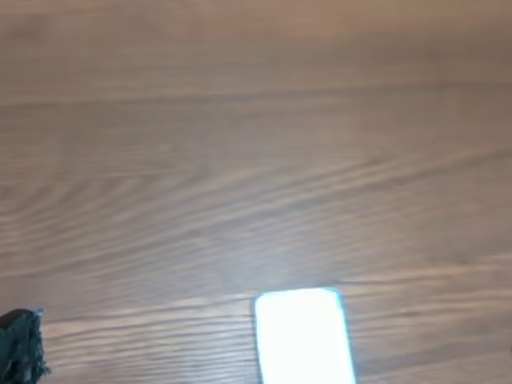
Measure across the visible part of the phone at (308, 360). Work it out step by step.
Physical size ≈ 7.7 cm
Edge pixels: (260, 368), (350, 354)
Size in pixels = √((350 - 260)² + (368 - 354)²) = 91 px
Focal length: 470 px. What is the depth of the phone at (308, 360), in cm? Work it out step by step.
Depth = focal length × physical size / size in pixels = 470 × 7.7 / 91 = 39.8 cm
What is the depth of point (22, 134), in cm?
43.8
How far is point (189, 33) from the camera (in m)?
0.532
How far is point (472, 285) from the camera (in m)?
0.449
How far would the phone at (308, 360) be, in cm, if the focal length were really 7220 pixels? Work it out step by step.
Depth = focal length × physical size / size in pixels = 7220 × 7.7 / 91 = 610.9 cm
